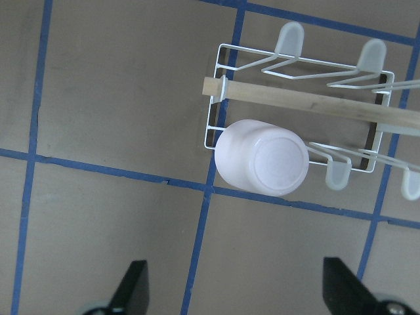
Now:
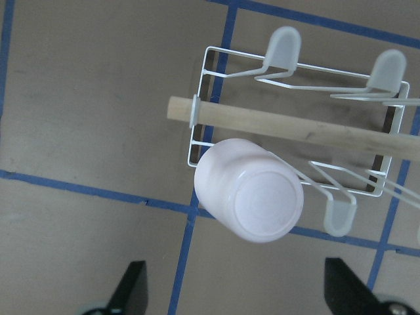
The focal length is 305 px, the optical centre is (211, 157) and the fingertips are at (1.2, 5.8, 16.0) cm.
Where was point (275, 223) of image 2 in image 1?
[287, 179]
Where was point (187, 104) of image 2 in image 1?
[218, 82]
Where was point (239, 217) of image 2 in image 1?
[259, 174]
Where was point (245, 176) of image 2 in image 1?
[262, 141]
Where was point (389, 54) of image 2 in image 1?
[373, 42]
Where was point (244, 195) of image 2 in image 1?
[261, 157]
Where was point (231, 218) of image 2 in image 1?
[252, 177]
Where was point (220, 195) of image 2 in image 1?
[240, 161]
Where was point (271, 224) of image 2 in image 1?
[283, 180]
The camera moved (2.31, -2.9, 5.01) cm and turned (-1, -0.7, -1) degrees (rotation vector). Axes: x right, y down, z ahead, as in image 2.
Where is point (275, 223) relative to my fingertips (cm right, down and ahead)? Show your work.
Same point in image 1: (287, 179)
Lens distortion: small
With the camera's turn undone = (287, 179) rotated by (1, 0.7, 1) degrees = (291, 175)
Shift in y = 175 - 223 = -48 px
Pixels from centre = 175 - 157 = 18 px
Depth = (focal length * move down - pixels from centre * move ahead) / shift = (305 * (-2.9) - 18 * 5.01) / (-48) = (-884.5 - 90.18) / (-48) = -974.68 / (-48) = 20.3 cm
Right of the camera = (x - centre x) * depth / focal length = (275 - 211) * 20.3 / 305 = 4.3 cm
Down from the camera = (y - centre y) * depth / focal length = (223 - 157) * 20.3 / 305 = 4.4 cm
From the fingertips = (right, down, depth) - fingertips = (4.3, 4.4, 20.3) - (1.2, 5.8, 16.0) = (3.1, -1.4, 4.3) cm
Is that point where the fingertips would close? no
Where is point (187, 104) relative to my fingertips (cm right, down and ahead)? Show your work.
Same point in image 1: (218, 82)
Lens distortion: small
With the camera's turn undone = (218, 82) rotated by (1, 0.7, 1) degrees = (223, 76)
Shift in x = 223 - 187 = 36 px
Pixels from centre = 223 - 211 = 12 px
Depth = (focal length * move right - pixels from centre * move ahead) / shift = (305 * 2.31 - 12 * 5.01) / 36 = (704.55 - 60.12) / 36 = 644.43 / 36 = 17.9 cm
Right of the camera = (x - centre x) * depth / focal length = (187 - 211) * 17.9 / 305 = -1.4 cm
Down from the camera = (y - centre y) * depth / focal length = (104 - 157) * 17.9 / 305 = -3.1 cm
From the fingertips = (right, down, depth) - fingertips = (-1.4, -3.1, 17.9) - (1.2, 5.8, 16.0) = (-2.6, -8.9, 1.9) cm
Is that point where the fingertips would close? no
